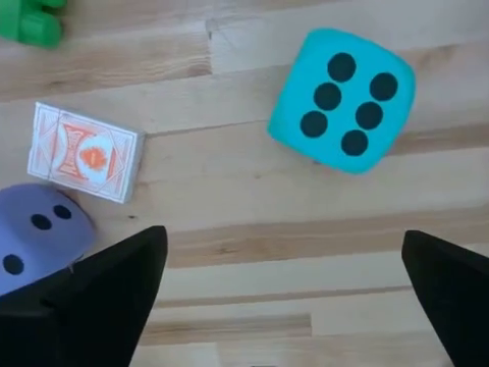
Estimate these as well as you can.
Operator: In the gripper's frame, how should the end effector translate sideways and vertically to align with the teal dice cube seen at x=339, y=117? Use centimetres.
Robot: right: 4.2 cm, up: 2.2 cm
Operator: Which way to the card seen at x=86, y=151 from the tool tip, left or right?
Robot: left
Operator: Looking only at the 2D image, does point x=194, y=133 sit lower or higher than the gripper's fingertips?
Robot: higher
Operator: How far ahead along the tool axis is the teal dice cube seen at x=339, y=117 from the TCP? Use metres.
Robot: ~0.114 m
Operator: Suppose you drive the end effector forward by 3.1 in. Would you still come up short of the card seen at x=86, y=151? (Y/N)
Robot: Y
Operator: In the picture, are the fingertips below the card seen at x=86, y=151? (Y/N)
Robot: Y
